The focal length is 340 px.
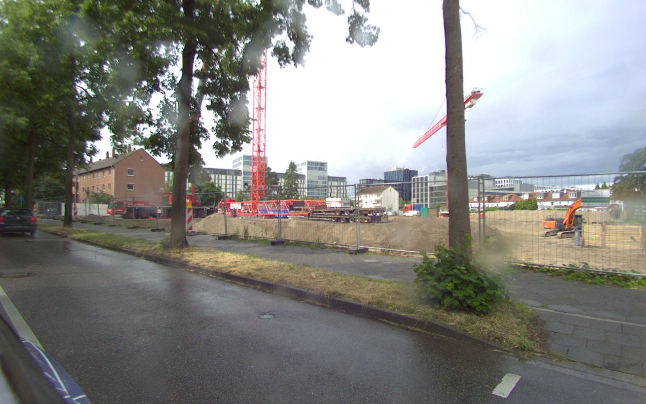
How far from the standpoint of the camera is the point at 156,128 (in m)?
11.7

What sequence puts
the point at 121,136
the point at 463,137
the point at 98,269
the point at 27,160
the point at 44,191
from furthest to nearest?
the point at 44,191, the point at 27,160, the point at 121,136, the point at 98,269, the point at 463,137

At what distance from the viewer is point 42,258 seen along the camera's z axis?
9.71 m

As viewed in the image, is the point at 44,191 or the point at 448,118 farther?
the point at 44,191

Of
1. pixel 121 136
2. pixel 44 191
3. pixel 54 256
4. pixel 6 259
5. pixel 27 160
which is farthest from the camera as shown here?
pixel 44 191

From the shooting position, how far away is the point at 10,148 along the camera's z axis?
3316cm

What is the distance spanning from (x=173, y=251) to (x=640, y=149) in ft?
342

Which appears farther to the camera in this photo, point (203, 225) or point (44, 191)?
point (44, 191)

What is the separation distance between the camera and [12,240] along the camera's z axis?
49.6 ft

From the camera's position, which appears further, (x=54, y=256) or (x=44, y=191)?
(x=44, y=191)

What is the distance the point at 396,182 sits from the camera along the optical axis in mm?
8895

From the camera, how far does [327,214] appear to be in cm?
4348

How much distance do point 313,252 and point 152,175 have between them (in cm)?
6666

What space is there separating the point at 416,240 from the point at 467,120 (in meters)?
27.8

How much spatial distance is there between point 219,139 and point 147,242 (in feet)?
15.6

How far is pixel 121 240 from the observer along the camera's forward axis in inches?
549

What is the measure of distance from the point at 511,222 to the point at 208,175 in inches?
3045

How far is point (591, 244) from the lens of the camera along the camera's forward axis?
33314 millimetres

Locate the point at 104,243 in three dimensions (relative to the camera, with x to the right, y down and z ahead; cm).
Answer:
(-830, 161, 1306)

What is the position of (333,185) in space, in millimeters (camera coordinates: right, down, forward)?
(488, -450, 10333)

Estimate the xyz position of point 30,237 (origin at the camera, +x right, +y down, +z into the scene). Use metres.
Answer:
(-14.61, 1.78, 17.04)

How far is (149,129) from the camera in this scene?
11.8 metres

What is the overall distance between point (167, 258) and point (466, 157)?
7.98 metres
